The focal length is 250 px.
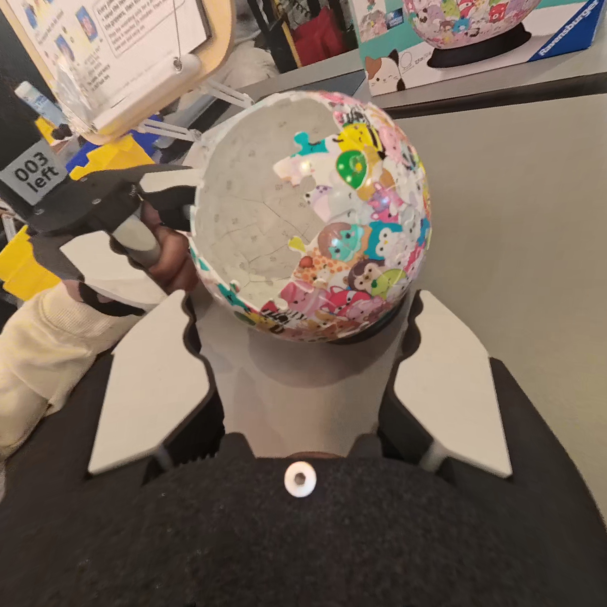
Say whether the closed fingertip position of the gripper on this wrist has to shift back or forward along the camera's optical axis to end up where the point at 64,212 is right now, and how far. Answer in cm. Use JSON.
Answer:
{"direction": "forward", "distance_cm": 3.5}

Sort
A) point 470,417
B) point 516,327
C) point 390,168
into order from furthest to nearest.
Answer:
1. point 516,327
2. point 390,168
3. point 470,417

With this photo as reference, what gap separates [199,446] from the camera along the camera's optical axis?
0.07m

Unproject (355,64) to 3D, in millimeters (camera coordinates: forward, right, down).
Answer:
(380, 77, -355)

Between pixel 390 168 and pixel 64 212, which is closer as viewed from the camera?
pixel 390 168

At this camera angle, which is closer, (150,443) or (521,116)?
(150,443)

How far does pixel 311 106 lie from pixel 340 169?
31mm

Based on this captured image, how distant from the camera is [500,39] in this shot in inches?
8.72

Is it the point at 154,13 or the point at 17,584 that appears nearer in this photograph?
the point at 17,584

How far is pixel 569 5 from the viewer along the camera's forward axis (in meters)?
0.19

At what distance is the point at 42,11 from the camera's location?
1.071ft

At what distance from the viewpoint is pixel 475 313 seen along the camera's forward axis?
154mm

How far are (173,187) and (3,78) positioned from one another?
0.10 m

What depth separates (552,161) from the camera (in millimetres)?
175

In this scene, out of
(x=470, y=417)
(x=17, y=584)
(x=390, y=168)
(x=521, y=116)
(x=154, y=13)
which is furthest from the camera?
(x=154, y=13)

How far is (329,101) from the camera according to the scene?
0.328 feet

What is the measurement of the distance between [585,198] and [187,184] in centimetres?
26.0

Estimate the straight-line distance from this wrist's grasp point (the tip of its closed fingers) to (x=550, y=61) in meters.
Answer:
0.29

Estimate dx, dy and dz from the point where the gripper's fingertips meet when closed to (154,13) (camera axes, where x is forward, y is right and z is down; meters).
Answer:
(0.138, -0.164, -0.311)

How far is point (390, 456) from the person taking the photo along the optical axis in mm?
141

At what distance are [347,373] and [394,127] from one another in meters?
0.14

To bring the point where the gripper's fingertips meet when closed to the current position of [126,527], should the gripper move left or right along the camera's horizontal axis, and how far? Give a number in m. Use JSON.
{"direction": "left", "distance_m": 0.029}

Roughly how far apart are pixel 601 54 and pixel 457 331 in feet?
0.92

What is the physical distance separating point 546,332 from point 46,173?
0.34 metres

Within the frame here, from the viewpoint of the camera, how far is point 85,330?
27.3 centimetres

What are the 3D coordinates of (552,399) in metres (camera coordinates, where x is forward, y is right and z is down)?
(0.122, 0.119, 0.046)

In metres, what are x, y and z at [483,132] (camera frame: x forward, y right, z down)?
(0.213, 0.151, -0.144)
